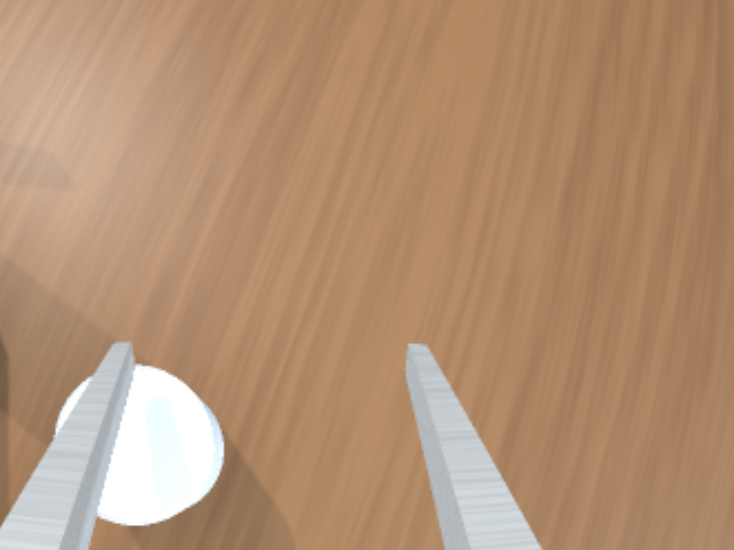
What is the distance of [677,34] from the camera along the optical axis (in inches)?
9.98

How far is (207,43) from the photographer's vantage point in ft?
0.728

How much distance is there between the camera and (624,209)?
8.91 inches

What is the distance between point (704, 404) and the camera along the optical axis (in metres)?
0.211

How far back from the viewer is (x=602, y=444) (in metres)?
0.203

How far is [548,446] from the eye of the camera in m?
0.201

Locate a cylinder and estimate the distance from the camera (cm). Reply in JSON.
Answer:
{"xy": [158, 451], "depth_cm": 14.6}
